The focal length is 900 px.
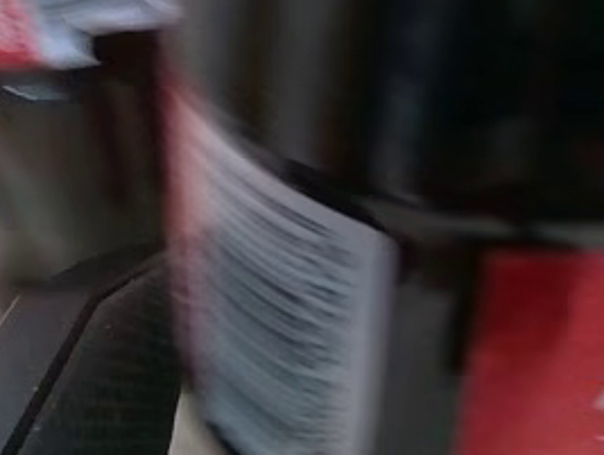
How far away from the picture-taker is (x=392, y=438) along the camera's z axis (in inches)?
2.67

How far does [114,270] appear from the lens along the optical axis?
86 millimetres

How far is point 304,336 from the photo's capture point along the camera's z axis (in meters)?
0.068

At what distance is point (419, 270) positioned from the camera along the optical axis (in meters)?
0.059

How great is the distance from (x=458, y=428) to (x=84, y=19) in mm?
60

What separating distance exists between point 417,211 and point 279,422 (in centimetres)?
2.3

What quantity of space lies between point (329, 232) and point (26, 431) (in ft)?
0.087

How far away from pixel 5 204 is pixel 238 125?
0.231 feet

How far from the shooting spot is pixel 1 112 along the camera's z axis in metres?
0.108

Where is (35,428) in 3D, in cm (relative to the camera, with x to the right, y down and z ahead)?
(-1.9, 1.4, 6.8)

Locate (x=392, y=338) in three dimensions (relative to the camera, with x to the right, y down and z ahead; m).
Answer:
(0.007, 0.008, 0.063)

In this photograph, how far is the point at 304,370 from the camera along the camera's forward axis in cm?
6.9

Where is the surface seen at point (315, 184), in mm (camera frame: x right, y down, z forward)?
(1, -3, 61)

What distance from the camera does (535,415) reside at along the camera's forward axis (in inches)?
2.58

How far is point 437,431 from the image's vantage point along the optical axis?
0.219 ft

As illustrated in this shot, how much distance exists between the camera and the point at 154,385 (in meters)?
0.087
